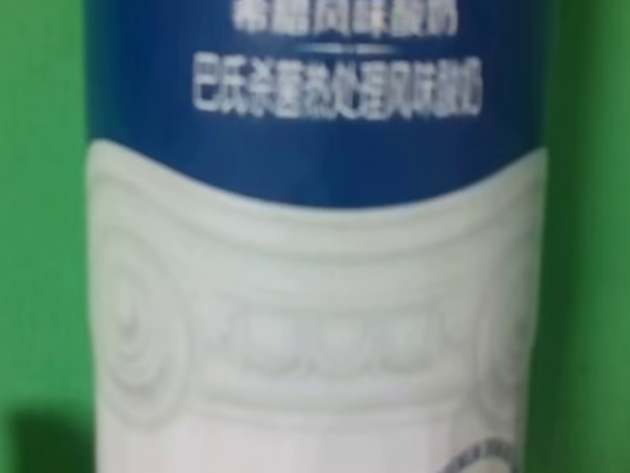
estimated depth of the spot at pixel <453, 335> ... 9.0 cm
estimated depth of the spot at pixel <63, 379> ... 13.1 cm
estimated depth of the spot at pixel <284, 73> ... 8.1 cm
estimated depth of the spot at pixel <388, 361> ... 8.8 cm
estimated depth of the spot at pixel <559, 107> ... 13.4 cm
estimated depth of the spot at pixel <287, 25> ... 8.0 cm
